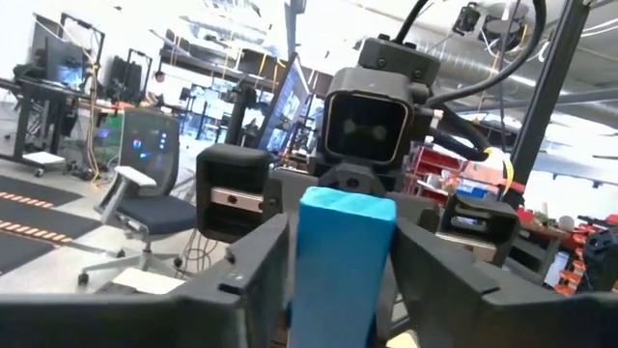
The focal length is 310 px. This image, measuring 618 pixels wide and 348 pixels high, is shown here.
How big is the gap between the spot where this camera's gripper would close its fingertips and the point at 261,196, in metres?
0.091

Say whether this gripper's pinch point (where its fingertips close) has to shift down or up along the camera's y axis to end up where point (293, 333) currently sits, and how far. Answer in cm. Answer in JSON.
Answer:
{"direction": "down", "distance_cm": 3.8}

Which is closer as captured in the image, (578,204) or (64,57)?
(64,57)

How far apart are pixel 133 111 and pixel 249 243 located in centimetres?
223.4

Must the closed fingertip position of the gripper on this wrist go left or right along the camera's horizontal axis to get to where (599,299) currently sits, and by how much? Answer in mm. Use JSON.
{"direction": "right", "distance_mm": 24}

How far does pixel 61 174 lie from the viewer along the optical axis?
356.7cm

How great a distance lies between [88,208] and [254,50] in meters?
3.270

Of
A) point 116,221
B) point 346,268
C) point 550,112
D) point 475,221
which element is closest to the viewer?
point 346,268

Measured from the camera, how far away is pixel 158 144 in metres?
2.179

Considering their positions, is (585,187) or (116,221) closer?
(116,221)

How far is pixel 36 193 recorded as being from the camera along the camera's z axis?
2.886 metres

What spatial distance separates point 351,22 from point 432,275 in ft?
14.815

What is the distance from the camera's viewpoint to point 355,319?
108 millimetres

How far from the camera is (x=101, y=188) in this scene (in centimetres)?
351.2

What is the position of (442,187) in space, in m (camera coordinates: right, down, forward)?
(2.132, 0.166, 5.077)

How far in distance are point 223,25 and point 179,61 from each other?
909 mm

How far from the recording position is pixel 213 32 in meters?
4.866

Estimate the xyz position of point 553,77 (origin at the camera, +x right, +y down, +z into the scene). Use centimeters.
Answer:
(44.9, -18.3, 57.4)

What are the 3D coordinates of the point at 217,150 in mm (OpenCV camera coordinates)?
(-55, -16, 184)

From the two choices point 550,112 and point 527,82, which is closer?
point 550,112

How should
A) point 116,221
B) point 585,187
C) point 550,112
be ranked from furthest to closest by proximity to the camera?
point 585,187
point 116,221
point 550,112

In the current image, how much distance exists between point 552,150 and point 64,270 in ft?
20.107

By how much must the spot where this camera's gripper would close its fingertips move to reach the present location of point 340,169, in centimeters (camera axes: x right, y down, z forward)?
(0.7, -2.3, 7.4)

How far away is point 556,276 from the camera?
3.496 metres

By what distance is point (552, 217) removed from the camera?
3.619 metres

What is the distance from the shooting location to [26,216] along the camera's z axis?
2461 mm

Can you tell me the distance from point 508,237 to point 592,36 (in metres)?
4.291
